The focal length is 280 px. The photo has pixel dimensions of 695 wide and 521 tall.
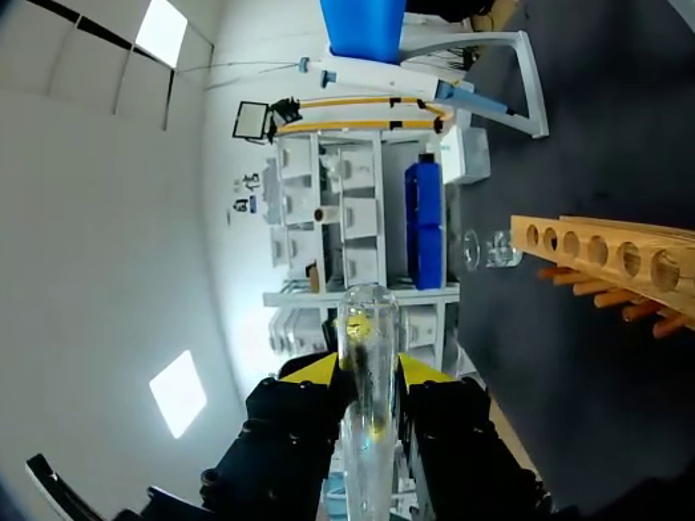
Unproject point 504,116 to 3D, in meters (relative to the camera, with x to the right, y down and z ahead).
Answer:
(0.188, -0.176, 0.269)

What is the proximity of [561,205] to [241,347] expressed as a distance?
301.1 centimetres

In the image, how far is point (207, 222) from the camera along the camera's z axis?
251.0 cm

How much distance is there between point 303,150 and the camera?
1.798 metres

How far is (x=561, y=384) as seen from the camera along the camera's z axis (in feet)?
0.828

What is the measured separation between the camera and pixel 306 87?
2.161 m

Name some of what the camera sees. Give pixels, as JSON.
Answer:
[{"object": "tube", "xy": [367, 398]}]

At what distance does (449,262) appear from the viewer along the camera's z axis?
205.3cm

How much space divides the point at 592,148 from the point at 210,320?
2993 mm

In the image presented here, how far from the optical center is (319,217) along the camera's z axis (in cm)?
171.8

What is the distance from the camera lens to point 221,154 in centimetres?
237.0

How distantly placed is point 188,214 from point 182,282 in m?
0.610

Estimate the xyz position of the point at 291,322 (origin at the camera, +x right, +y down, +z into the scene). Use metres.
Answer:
(-0.437, 0.478, 2.117)

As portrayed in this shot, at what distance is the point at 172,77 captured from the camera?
5.545ft

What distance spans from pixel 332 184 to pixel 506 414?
1.667m

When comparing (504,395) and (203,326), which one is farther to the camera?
(203,326)

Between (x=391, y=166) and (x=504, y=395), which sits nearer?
(x=504, y=395)

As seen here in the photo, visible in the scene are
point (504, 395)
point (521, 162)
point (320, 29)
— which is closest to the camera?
point (521, 162)
